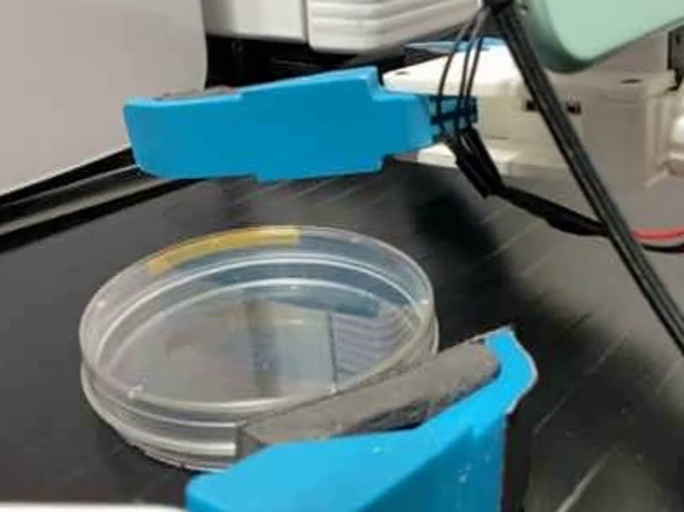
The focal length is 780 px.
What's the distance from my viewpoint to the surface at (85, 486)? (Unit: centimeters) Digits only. 18.8
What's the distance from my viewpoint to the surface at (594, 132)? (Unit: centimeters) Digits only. 20.7
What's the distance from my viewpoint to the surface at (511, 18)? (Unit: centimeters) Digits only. 13.3
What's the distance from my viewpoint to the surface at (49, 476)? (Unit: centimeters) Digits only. 19.2
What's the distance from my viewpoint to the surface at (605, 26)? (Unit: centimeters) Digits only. 14.9
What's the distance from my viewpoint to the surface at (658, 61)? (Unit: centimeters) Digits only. 19.8
